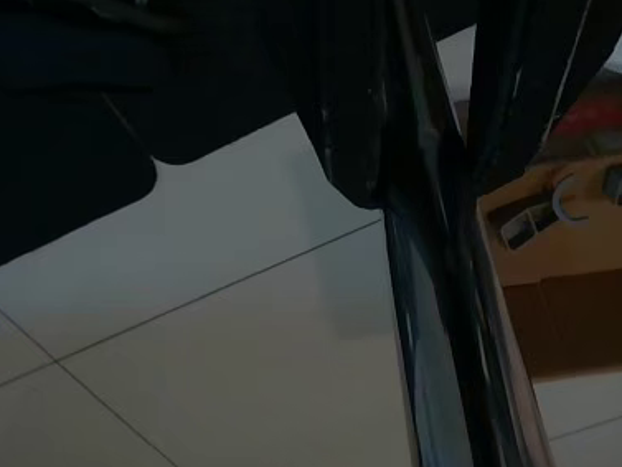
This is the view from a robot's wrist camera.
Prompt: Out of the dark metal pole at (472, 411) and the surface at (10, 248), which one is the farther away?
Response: Farther: the surface at (10, 248)

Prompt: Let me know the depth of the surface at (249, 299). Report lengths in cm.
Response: Its depth is about 83.9 centimeters.

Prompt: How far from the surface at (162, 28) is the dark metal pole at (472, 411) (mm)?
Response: ~610 millimeters

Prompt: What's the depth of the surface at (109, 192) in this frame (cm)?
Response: Looks like 75.2 centimeters.

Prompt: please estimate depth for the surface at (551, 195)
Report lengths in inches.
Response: 27.4 inches, roughly.

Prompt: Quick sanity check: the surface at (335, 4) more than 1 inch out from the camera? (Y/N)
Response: Y.

